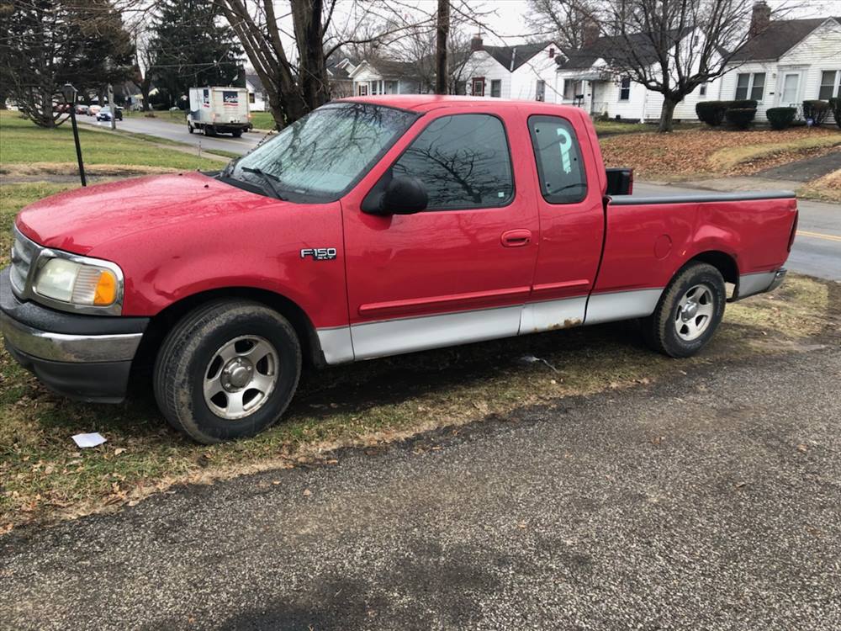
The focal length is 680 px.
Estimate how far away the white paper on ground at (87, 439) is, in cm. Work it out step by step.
Endpoints: (73, 442), (105, 438)
Actual span ~ 16.8 cm
Apparent span = sqrt((105 - 73)**2 + (442 - 438)**2) = 32 px
Distance from the camera = focal length * actual span / apparent span = 680 * 16.8 / 32 = 357.0 cm
